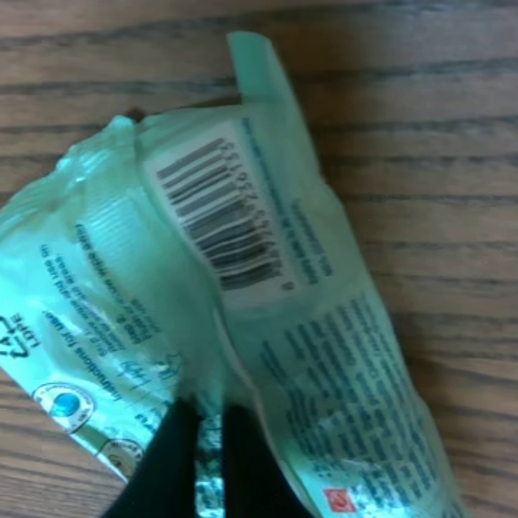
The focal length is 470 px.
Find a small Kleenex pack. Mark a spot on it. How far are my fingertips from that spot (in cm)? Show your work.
Where the fingertips would meet: pixel (220, 428), depth ≈ 9.5 cm
Small Kleenex pack: pixel (160, 281), depth ≈ 7.8 cm
Ahead = object depth − fingertip depth = 7.8 − 9.5 = -1.7 cm
Right of the fingertips ≈ -1.0 cm
Down from the fingertips ≈ -3.1 cm
Total distance = √(ahead² + right² + down²) = √((-1.7)² + (-1.0)² + (-3.1)²) = 3.7 cm
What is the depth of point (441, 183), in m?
0.087
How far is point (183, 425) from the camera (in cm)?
8.4
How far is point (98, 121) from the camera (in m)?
0.092
